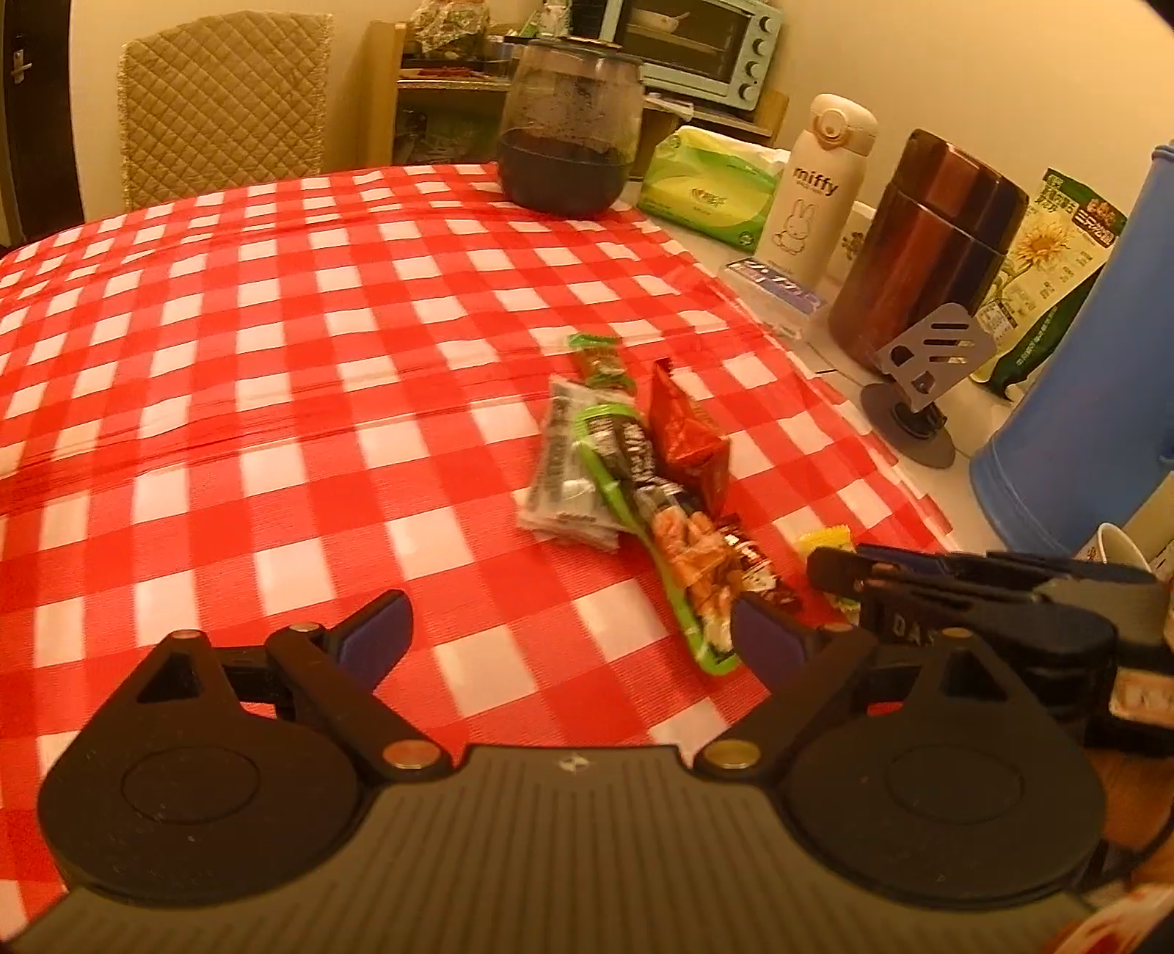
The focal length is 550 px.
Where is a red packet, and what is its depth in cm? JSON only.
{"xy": [690, 445], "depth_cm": 22.2}
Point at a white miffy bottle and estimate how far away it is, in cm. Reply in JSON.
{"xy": [821, 180], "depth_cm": 37.8}
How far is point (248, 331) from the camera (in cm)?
27.5
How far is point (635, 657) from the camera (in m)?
0.192
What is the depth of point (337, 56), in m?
0.896
